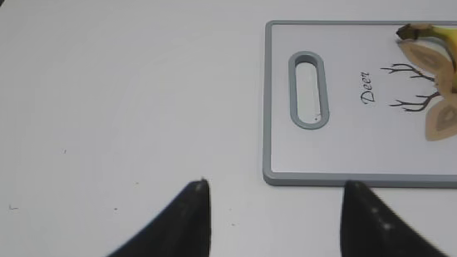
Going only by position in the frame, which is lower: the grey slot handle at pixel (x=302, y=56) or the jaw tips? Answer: the jaw tips
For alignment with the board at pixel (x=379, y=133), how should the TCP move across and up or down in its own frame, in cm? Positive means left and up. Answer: [-10.6, -9.8]
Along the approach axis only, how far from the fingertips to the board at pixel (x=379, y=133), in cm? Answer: 26.7
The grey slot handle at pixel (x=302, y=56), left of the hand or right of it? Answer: right
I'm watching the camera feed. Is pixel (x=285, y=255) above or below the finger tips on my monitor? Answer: below
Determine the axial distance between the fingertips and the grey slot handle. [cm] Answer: 36.2
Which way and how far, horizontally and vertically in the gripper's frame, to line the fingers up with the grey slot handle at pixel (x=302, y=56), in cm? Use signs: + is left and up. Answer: [-3.5, -4.5]
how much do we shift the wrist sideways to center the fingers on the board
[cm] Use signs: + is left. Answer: -10.6
